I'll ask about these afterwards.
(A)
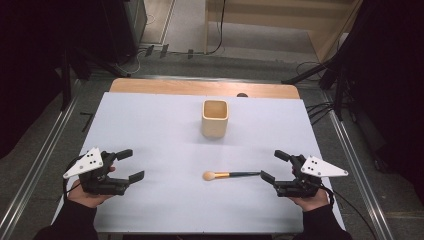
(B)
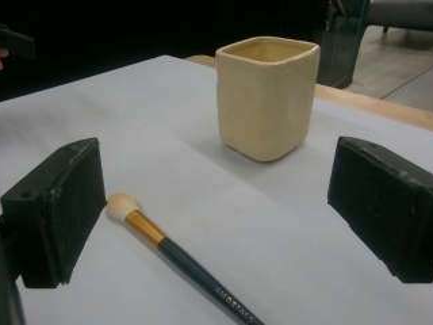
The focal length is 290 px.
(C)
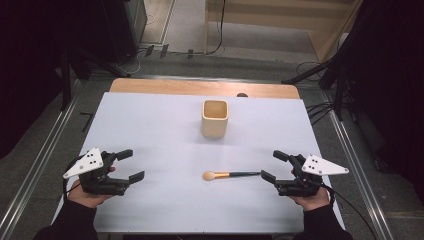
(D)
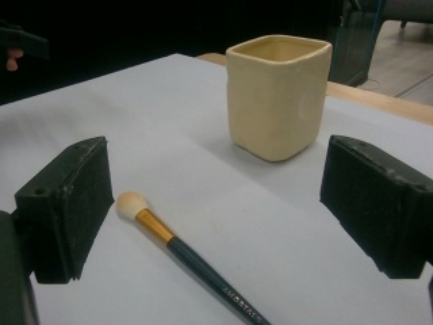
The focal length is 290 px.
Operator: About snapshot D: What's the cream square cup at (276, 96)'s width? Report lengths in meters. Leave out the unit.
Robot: 0.097
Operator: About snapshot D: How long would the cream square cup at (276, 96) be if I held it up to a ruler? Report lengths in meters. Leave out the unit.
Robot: 0.140
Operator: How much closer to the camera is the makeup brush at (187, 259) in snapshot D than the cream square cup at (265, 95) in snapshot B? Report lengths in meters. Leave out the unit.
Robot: 0.050
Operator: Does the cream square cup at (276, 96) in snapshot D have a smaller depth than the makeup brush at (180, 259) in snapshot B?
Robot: No
